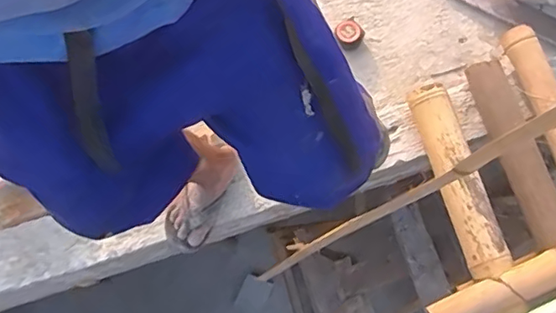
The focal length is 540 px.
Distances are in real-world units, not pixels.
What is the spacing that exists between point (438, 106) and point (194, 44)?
0.699 meters

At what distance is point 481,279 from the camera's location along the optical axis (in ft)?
3.314

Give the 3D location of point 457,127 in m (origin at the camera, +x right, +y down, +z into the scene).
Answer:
(0.375, -0.060, 1.085)

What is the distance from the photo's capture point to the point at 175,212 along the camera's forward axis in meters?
1.157

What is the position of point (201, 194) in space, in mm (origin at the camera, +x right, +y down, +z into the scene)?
(-150, 74, 1134)

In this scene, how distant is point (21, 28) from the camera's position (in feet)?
1.252

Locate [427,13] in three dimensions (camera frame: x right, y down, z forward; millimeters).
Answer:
(375, -357, 1293)

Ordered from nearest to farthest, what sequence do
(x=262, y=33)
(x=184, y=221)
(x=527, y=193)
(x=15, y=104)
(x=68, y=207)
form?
(x=262, y=33), (x=15, y=104), (x=68, y=207), (x=527, y=193), (x=184, y=221)

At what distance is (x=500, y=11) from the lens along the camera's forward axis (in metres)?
1.225

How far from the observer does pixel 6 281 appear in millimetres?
1209

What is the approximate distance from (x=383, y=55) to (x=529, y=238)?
0.886 metres

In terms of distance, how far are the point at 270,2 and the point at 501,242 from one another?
30.37 inches

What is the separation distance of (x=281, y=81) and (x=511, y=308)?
716mm

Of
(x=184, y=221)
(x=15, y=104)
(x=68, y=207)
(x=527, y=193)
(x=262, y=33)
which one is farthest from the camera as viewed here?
(x=184, y=221)

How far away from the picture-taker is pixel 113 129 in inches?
22.11

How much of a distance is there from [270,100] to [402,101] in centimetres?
72.3

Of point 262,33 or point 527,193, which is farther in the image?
point 527,193

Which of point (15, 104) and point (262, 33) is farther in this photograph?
point (15, 104)

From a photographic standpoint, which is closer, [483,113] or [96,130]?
[96,130]

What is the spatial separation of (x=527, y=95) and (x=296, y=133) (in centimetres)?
74.6

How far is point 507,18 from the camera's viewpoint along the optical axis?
121.5 cm

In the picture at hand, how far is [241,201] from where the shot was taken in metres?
1.166

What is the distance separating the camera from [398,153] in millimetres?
1167
